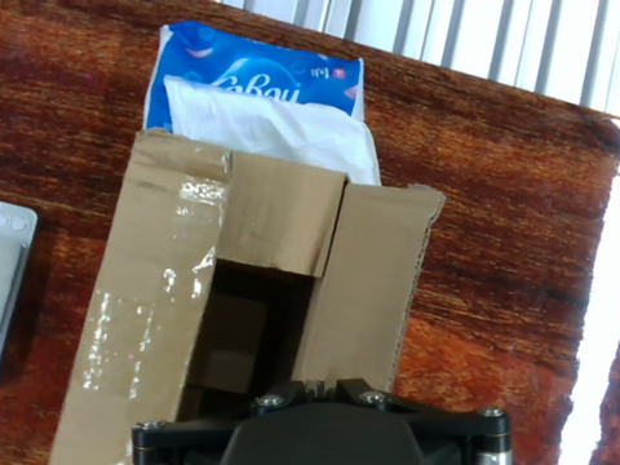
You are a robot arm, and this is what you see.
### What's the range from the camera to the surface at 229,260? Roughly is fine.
30 cm.

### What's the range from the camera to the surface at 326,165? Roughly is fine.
40 cm.

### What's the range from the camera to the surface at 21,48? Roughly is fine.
43 cm.

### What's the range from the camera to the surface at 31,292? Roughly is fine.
42 cm.

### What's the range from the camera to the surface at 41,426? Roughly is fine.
42 cm.

